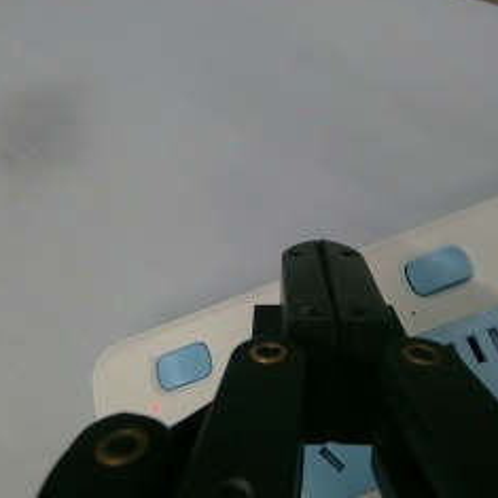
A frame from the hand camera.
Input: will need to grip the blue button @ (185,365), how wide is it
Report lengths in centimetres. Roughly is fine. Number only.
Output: 1
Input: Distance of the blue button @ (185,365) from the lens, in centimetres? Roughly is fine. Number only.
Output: 15
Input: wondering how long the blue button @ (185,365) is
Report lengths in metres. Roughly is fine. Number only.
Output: 0.02
